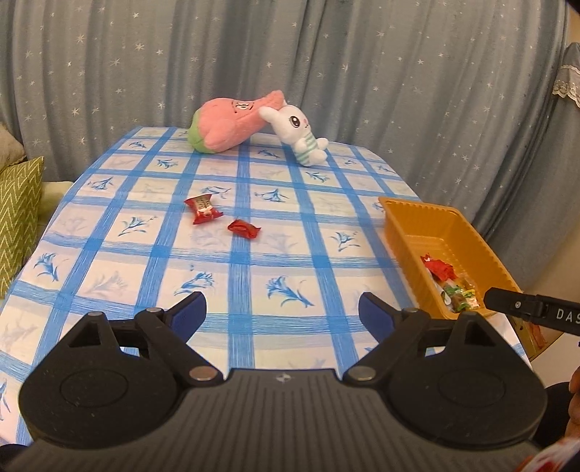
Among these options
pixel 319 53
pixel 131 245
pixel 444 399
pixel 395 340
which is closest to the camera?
pixel 444 399

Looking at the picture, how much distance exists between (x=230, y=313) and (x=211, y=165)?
1.256ft

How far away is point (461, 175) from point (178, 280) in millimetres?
1230

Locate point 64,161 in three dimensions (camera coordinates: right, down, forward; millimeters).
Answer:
(-869, -275, 794)

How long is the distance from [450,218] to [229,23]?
2.655ft

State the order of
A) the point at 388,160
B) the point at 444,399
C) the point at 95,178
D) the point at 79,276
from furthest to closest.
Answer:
the point at 388,160, the point at 95,178, the point at 79,276, the point at 444,399

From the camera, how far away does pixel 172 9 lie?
1.792 feet

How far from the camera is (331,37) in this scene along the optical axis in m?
0.674

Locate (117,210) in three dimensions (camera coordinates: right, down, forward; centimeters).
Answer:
(-28.5, -3.4, 40.7)

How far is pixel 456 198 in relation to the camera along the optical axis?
1.094 m

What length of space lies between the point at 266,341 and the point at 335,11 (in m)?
0.876

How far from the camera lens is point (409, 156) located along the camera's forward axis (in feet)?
3.099

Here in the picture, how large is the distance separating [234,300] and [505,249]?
1.350 meters

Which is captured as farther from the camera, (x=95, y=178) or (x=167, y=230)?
(x=95, y=178)

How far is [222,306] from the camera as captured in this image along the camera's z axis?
312mm

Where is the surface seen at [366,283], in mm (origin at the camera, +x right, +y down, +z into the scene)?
(124, 79, 382)

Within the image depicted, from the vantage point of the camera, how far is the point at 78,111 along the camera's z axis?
663 millimetres

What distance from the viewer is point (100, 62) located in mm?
601

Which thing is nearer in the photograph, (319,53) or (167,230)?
(167,230)

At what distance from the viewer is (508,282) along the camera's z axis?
13.24 inches

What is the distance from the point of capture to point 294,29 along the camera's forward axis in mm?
612

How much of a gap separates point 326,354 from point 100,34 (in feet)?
3.341
